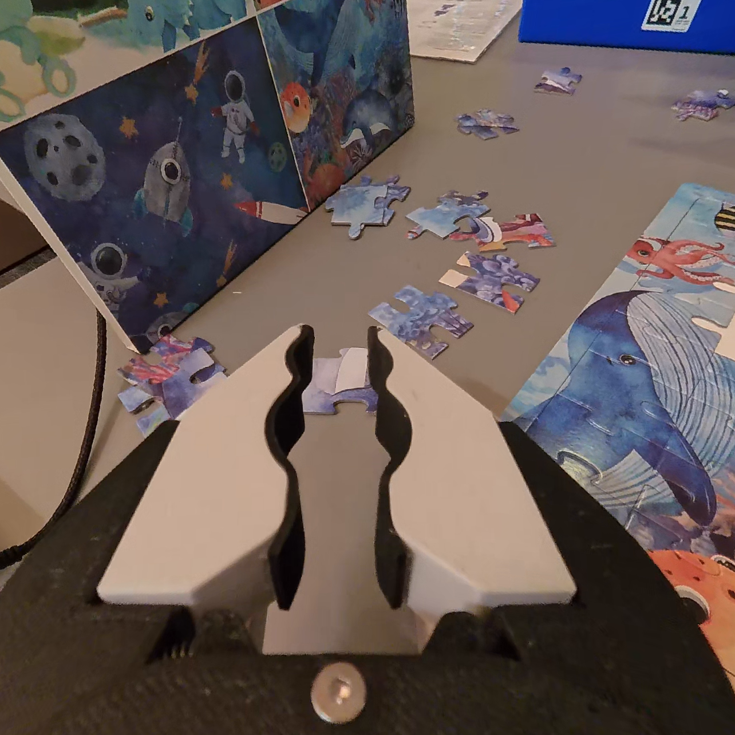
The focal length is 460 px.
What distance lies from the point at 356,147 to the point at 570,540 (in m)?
0.328

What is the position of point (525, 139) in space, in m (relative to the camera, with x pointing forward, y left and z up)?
(0.376, -0.123, 0.179)

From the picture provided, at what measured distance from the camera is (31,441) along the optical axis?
205mm

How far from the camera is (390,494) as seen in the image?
7.9 cm

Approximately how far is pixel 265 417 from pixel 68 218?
0.157 m

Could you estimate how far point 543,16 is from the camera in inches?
19.24

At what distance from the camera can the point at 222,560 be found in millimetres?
66

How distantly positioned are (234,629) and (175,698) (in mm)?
11

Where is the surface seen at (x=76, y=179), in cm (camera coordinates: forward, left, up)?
(18.7, 12.1, 7.7)

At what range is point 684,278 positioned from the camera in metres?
0.266

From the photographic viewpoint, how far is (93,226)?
197 mm

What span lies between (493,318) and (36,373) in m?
0.241

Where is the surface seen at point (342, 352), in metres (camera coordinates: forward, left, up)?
(0.236, 0.014, 0.007)

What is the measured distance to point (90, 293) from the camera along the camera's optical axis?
21.1cm

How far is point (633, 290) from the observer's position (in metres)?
0.261

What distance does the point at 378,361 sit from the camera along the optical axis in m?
0.128
